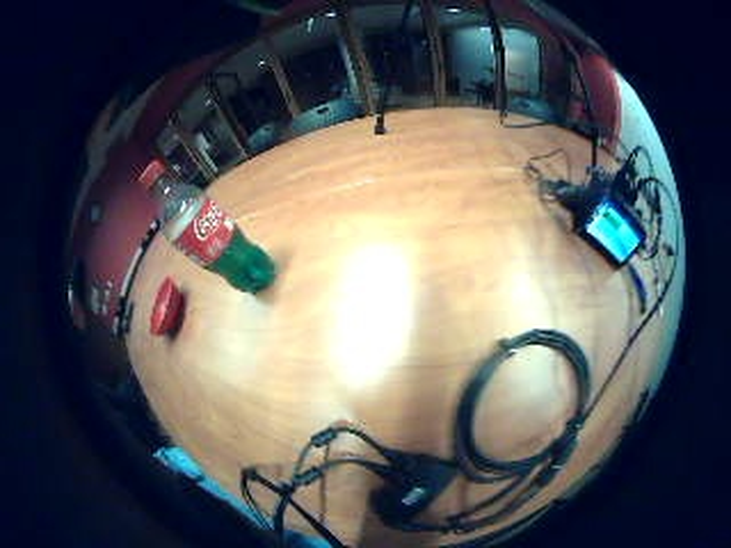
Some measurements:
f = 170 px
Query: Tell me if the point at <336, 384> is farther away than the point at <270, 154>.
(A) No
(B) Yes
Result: A
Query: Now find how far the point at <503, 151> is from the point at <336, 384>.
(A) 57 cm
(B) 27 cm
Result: A
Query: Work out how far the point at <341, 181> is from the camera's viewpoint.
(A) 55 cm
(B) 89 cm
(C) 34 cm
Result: C
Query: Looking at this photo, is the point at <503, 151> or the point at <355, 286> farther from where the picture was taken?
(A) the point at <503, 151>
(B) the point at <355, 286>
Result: A
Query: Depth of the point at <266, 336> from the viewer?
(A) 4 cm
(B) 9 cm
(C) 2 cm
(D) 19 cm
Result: D
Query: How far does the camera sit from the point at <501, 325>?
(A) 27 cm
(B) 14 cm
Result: B
